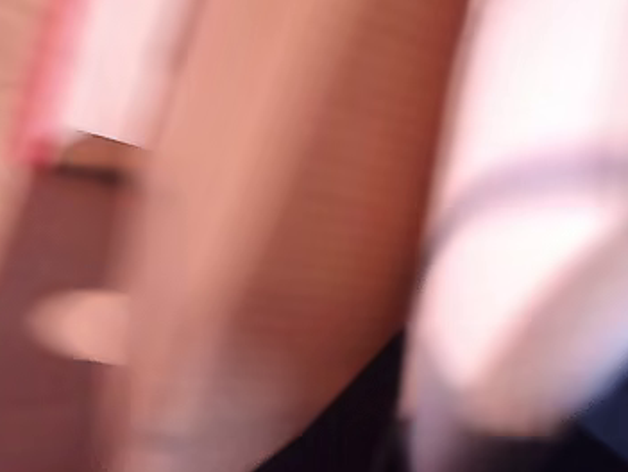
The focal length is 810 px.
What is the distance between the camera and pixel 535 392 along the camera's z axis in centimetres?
9.8

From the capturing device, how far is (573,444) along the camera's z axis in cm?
9.1

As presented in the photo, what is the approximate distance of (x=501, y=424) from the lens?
97 mm

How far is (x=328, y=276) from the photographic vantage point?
14.2 cm

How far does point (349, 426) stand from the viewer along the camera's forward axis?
0.10m
